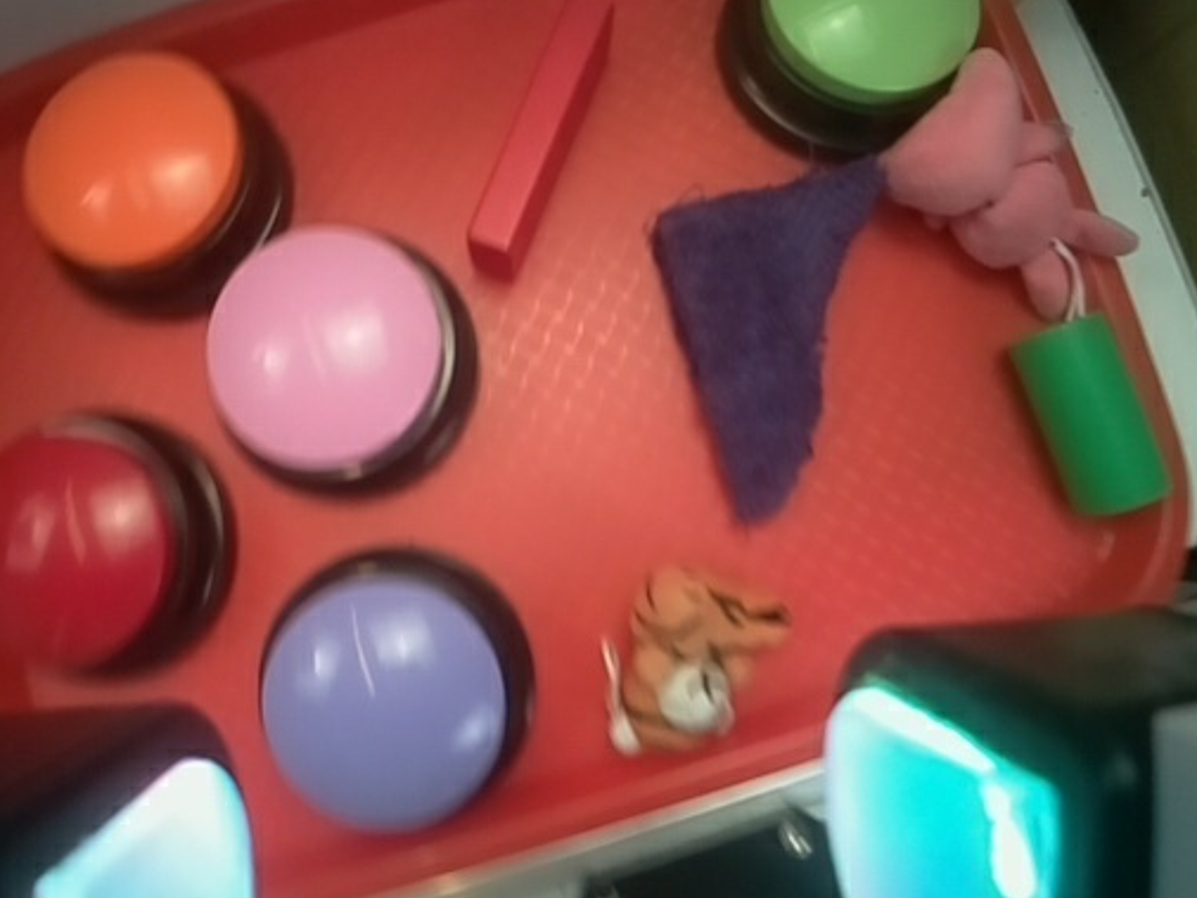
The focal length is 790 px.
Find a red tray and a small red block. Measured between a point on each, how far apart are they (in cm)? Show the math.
Red tray: at (539, 430), depth ≈ 26.1 cm
Small red block: at (543, 129), depth ≈ 24.3 cm
Difference across the image ≈ 9.3 cm
Depth difference = 26.1 − 24.3 = 1.8 cm
Total distance = √(difference across the image² + depth difference²) = √(9.3² + 1.8²) = 9.5 cm
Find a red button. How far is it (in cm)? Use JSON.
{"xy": [62, 548], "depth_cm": 22.8}
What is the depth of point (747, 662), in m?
0.238
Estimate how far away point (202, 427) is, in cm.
26.1
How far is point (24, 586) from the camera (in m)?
0.229
